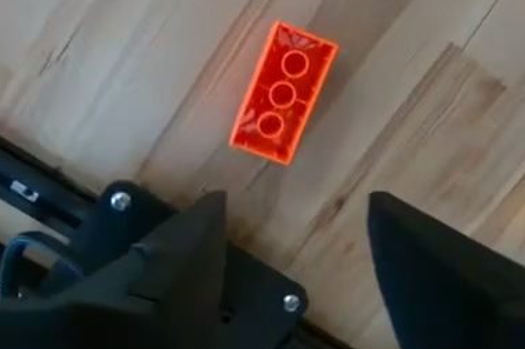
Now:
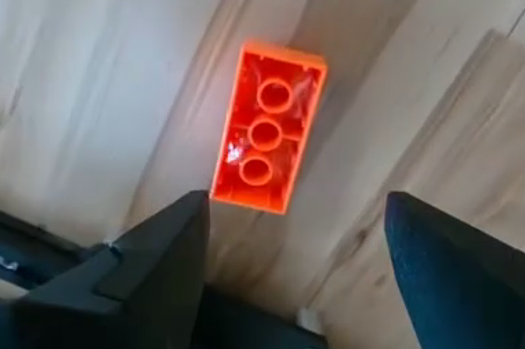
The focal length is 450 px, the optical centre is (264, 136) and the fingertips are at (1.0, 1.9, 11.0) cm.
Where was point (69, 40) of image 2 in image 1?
[125, 4]
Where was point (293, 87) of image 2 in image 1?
[310, 59]
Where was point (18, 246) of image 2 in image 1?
[39, 182]
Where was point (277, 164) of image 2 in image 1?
[288, 121]
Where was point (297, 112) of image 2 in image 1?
[309, 81]
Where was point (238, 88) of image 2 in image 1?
[267, 54]
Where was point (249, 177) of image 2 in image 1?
[264, 130]
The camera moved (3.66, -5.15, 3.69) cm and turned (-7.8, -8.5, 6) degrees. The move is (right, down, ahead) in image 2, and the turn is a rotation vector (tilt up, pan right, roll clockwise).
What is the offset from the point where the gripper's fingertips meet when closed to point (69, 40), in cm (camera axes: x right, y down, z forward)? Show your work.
Match in image 1: (125, 4)
Lens distortion: small
Corrected for the turn = (125, 4) rotated by (7.8, 8.5, -6) degrees = (174, -47)
Shift in x = 174 - 69 = 105 px
Pixels from centre = 174 - 264 = -90 px
Depth = (focal length * move right - pixels from centre * move ahead) / shift = (450 * 3.66 - (-90) * 3.69) / 105 = (1647 - (-332.1)) / 105 = 1979.1 / 105 = 18.8 cm
Right of the camera = (x - centre x) * depth / focal length = (69 - 264) * 18.8 / 450 = -8.1 cm
Down from the camera = (y - centre y) * depth / focal length = (40 - 136) * 18.8 / 450 = -4.0 cm
Offset = (right, down, depth) - fingertips = (-8.1, -4.0, 18.8) - (1.0, 1.9, 11.0) = (-9.1, -5.9, 7.8) cm
Would closing now pinch that exact spot? no
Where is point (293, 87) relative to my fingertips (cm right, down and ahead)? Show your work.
Match in image 1: (310, 59)
Lens distortion: small
Corrected for the turn = (310, 59) rotated by (7.8, 8.5, -6) degrees = (370, -17)
Shift in y = -17 - 87 = -104 px
Pixels from centre = -17 - 136 = -153 px
Depth = (focal length * move down - pixels from centre * move ahead) / shift = (450 * (-5.15) - (-153) * 3.69) / (-104) = (-2317.5 - (-564.57)) / (-104) = -1752.93 / (-104) = 16.9 cm
Right of the camera = (x - centre x) * depth / focal length = (293 - 264) * 16.9 / 450 = 1.1 cm
Down from the camera = (y - centre y) * depth / focal length = (87 - 136) * 16.9 / 450 = -1.8 cm
Offset = (right, down, depth) - fingertips = (1.1, -1.8, 16.9) - (1.0, 1.9, 11.0) = (0.1, -3.7, 5.9) cm
Would closing now pinch that exact spot? no
